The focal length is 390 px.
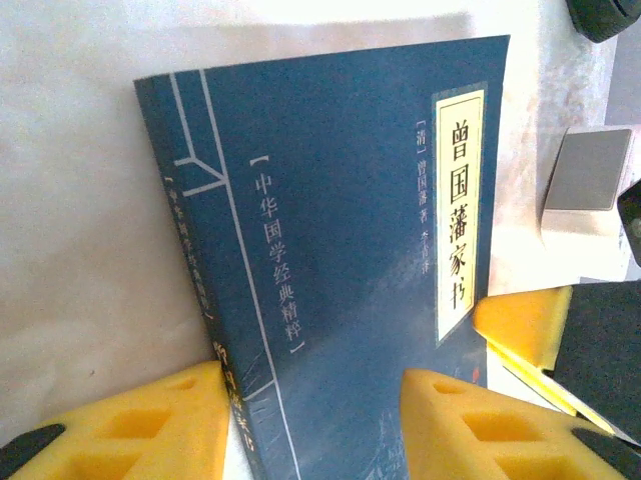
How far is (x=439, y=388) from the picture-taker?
3.15 inches

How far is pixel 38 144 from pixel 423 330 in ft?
0.420

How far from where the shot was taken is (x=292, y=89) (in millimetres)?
81

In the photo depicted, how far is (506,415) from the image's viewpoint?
0.071 metres

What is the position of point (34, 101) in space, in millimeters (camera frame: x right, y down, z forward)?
(-45, -22, 61)

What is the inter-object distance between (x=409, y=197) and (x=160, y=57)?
0.078m

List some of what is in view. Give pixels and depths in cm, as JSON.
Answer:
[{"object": "cover", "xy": [331, 260], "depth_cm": 10.0}]

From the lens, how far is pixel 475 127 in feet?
0.462

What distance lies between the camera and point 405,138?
11.3 cm

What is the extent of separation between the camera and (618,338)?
0.145 meters

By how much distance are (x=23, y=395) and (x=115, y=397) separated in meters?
0.014

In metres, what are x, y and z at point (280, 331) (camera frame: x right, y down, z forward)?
(-0.008, 0.021, 0.092)

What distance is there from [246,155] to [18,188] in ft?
0.124

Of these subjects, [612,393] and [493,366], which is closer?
[612,393]

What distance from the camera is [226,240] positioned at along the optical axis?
7.6 centimetres

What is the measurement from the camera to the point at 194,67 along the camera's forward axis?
3.10 inches

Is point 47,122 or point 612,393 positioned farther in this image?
point 612,393
